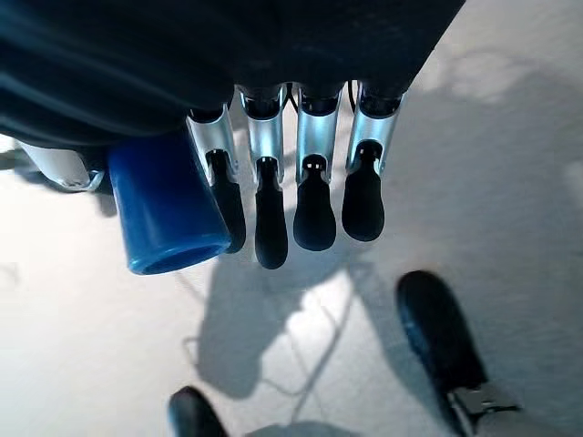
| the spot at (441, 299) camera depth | 37.5 centimeters |
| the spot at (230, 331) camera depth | 43.6 centimeters |
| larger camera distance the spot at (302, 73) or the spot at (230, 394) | the spot at (230, 394) |
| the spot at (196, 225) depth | 6.2 centimeters |
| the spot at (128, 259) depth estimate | 7.5 centimeters |
